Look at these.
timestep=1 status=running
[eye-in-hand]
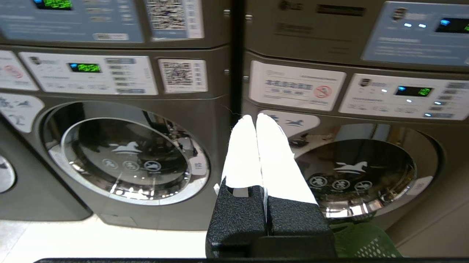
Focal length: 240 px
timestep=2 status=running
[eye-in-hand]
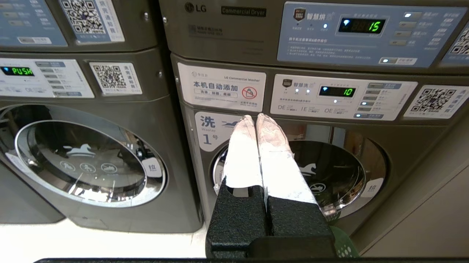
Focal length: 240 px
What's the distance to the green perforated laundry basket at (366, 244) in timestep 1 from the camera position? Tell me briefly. 94.8 cm.
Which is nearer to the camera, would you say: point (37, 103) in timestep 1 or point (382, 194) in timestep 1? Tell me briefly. Point (37, 103) in timestep 1, it seems.
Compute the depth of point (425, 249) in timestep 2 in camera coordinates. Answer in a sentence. The depth is 100.1 cm.
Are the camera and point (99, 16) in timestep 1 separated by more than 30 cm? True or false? true
